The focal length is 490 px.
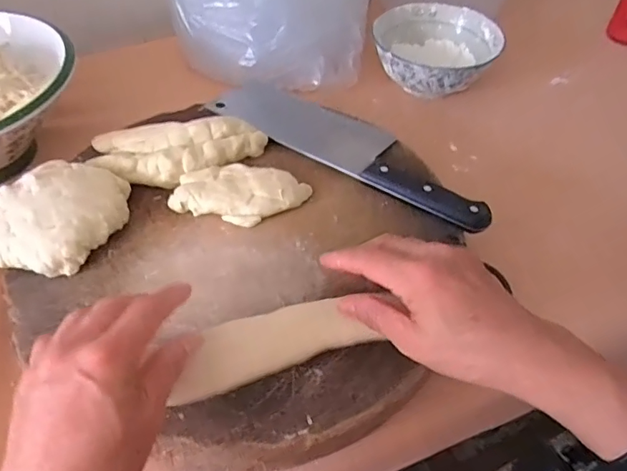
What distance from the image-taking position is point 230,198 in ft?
1.310

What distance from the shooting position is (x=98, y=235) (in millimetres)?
370

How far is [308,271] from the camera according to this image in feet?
1.227

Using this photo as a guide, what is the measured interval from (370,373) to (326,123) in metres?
0.290

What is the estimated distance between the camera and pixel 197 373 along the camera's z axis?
289 mm

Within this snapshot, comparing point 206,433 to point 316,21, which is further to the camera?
point 316,21

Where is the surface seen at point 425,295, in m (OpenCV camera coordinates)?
(0.062, 0.034, 0.270)

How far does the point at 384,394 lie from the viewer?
1.025ft

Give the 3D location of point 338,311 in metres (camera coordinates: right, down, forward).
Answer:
(0.017, 0.050, 0.316)

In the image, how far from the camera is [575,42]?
737 mm

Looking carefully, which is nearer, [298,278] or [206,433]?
[206,433]

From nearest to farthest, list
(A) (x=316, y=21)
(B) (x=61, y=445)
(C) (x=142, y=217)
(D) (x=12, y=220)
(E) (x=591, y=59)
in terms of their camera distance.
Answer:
(B) (x=61, y=445)
(D) (x=12, y=220)
(C) (x=142, y=217)
(A) (x=316, y=21)
(E) (x=591, y=59)

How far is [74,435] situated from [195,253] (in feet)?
0.623

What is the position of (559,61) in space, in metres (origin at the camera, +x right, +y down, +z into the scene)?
(0.377, -0.267, 0.760)

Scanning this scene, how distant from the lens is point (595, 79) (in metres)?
0.730

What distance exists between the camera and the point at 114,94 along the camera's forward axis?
64.0 cm

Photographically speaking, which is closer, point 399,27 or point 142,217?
point 142,217

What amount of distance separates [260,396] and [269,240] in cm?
13.0

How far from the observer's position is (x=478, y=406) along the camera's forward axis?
0.335 meters

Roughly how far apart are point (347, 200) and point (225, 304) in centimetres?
14.3

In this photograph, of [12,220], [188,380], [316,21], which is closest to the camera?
[188,380]

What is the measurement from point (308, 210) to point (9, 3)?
51.0cm

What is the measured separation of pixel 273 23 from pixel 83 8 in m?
0.286
